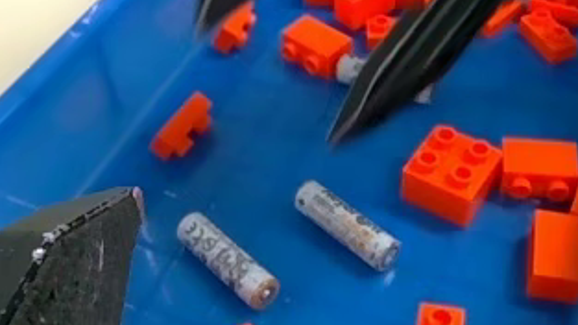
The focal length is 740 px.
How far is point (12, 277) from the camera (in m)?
0.07
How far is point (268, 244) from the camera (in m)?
0.28
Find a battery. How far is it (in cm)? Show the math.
Position in the image: (327, 211)
Edge pixels: (298, 189), (394, 261)
Size in the image = √((394 - 298)² + (261 - 189)²) = 120 px
True size ≈ 4.8 cm
Distance = focal length × true size / size in the image = 740 × 4.8 / 120 = 29.6 cm
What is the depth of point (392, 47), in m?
0.22
